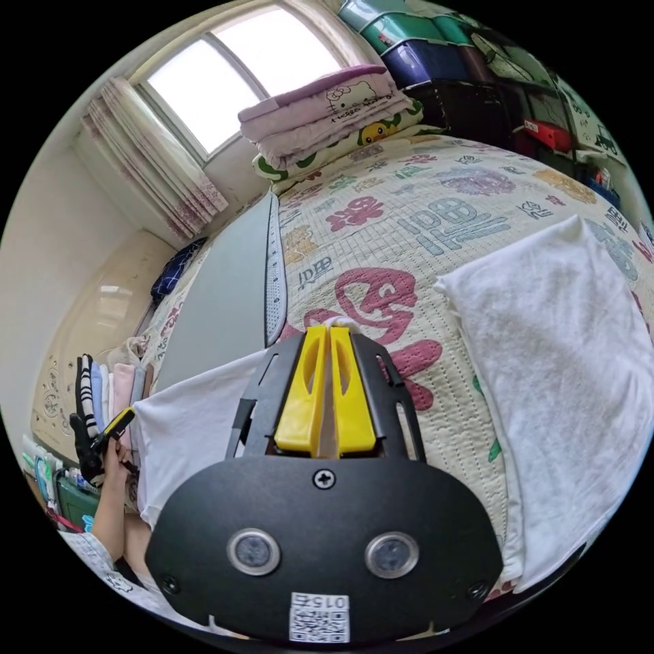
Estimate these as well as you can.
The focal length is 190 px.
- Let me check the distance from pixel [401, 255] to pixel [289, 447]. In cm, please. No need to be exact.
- ~36 cm
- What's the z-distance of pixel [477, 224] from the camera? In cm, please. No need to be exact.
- ~27 cm
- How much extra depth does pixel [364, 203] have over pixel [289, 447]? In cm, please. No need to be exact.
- ~44 cm
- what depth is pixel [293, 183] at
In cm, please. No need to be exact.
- ~105 cm
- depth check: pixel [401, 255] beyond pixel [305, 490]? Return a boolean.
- True
